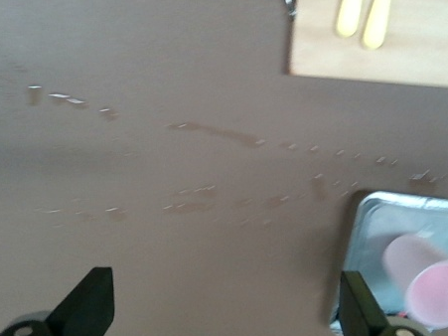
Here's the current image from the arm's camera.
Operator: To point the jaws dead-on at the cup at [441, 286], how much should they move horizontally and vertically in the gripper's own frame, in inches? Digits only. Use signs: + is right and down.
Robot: (7.8, 3.8)
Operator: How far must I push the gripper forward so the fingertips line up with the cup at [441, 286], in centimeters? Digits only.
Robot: 20.9
